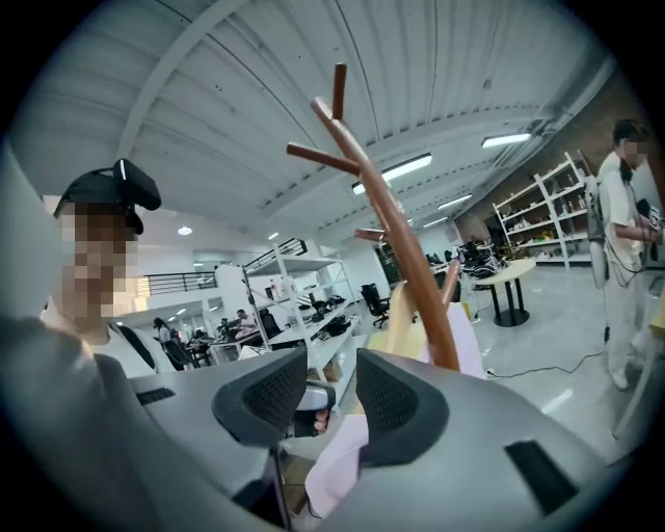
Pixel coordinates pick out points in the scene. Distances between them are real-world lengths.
point (315, 178) ↔ point (404, 186) distance - 2.18 m
point (281, 147) ↔ point (276, 169) distance - 0.33 m
point (276, 169) depth estimate - 1.66 m
est. distance point (339, 217) to point (287, 182) - 1.98 m
